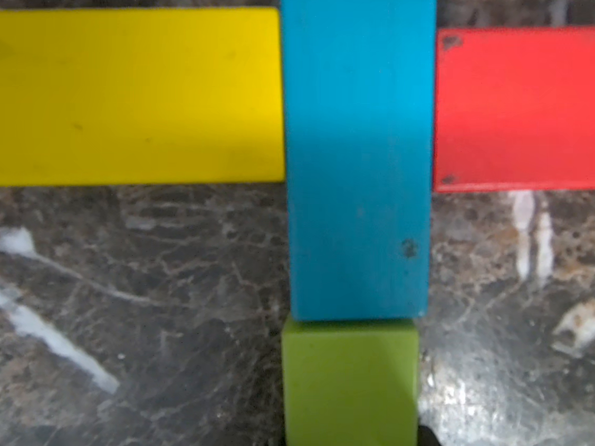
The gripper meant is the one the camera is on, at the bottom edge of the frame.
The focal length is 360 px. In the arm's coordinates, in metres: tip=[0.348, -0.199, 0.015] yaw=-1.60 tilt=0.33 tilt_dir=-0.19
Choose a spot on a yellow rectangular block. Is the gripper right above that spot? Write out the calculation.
Yellow rectangular block: at (121, 98)
Where the gripper would land: (345, 441)
Gap right in the image ≈ -0.042 m
Gap up in the image ≈ 0.079 m
Image right, in the arm's axes = (cos(yaw), sin(yaw)) = (cos(-1.60), sin(-1.60)) = (-0.029, -1.000)
Image up, in the arm's axes = (-sin(yaw), cos(yaw)) = (1.000, -0.029)
Move = gap right · image right + gap up · image up = -0.042 · (-0.029, -1.000) + 0.079 · (1.000, -0.029) = (0.080, 0.040) m
Goal = tip + move = (0.348, -0.199) + (0.080, 0.040) = (0.428, -0.159) m
Length of the move = √(0.080² + 0.040²) = 0.089 m
Lined up (within 0.02 m)? 0.089 ≥ 0.02, so no
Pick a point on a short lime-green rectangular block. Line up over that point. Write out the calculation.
Short lime-green rectangular block: at (349, 415)
Where the gripper would land: (345, 441)
Gap right in the image ≈ 0.001 m
Gap up in the image ≈ 0.016 m
Image right, in the arm's axes = (cos(yaw), sin(yaw)) = (cos(-1.60), sin(-1.60)) = (-0.029, -1.000)
Image up, in the arm's axes = (-sin(yaw), cos(yaw)) = (1.000, -0.029)
Move = gap right · image right + gap up · image up = 0.001 · (-0.029, -1.000) + 0.016 · (1.000, -0.029) = (0.016, -0.001) m
Goal = tip + move = (0.348, -0.199) + (0.016, -0.001) = (0.364, -0.200) m
Length of the move = √(0.016² + (-0.001)²) = 0.016 m
Lined up before moving (within 0.02 m)? 0.016 < 0.02, so yes
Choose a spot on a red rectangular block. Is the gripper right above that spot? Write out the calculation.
Red rectangular block: at (582, 110)
Where the gripper would land: (345, 441)
Gap right in the image ≈ 0.047 m
Gap up in the image ≈ 0.077 m
Image right, in the arm's axes = (cos(yaw), sin(yaw)) = (cos(-1.60), sin(-1.60)) = (-0.029, -1.000)
Image up, in the arm's axes = (-sin(yaw), cos(yaw)) = (1.000, -0.029)
Move = gap right · image right + gap up · image up = 0.047 · (-0.029, -1.000) + 0.077 · (1.000, -0.029) = (0.076, -0.049) m
Goal = tip + move = (0.348, -0.199) + (0.076, -0.049) = (0.424, -0.248) m
Length of the move = √(0.076² + (-0.049)²) = 0.090 m
Lined up (within 0.02 m)? 0.090 ≥ 0.02, so no
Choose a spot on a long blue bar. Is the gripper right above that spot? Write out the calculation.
Long blue bar: at (357, 125)
Where the gripper would land: (345, 441)
Gap right in the image ≈ 0.002 m
Gap up in the image ≈ 0.074 m
Image right, in the arm's axes = (cos(yaw), sin(yaw)) = (cos(-1.60), sin(-1.60)) = (-0.029, -1.000)
Image up, in the arm's axes = (-sin(yaw), cos(yaw)) = (1.000, -0.029)
Move = gap right · image right + gap up · image up = 0.002 · (-0.029, -1.000) + 0.074 · (1.000, -0.029) = (0.074, -0.004) m
Goal = tip + move = (0.348, -0.199) + (0.074, -0.004) = (0.422, -0.203) m
Length of the move = √(0.074² + (-0.004)²) = 0.074 m
Lined up (within 0.02 m)? 0.074 ≥ 0.02, so no
